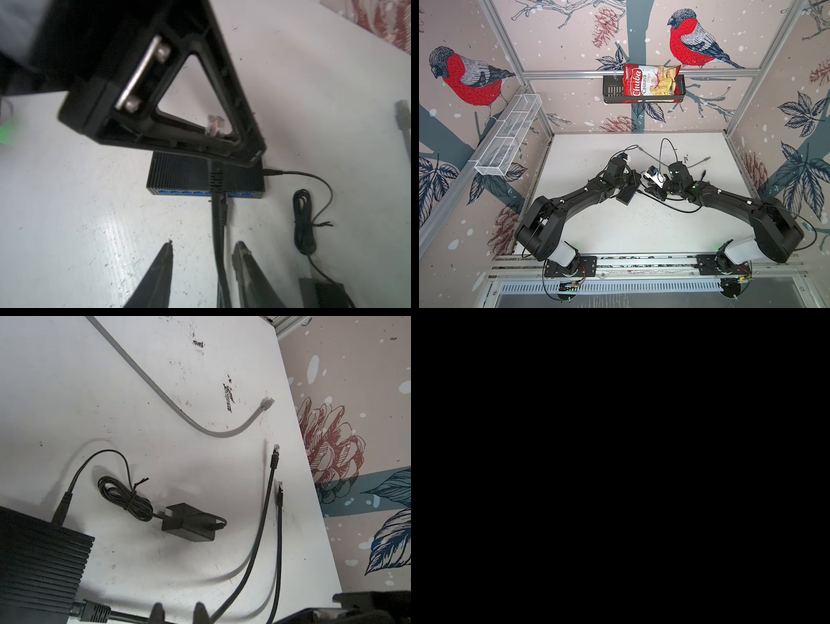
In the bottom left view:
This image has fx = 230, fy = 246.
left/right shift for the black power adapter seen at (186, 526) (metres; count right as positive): +0.01
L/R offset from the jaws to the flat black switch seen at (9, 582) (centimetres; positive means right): -10
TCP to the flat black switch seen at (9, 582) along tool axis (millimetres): 40
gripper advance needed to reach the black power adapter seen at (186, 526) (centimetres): 13
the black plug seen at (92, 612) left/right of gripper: left
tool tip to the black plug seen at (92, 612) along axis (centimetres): 5
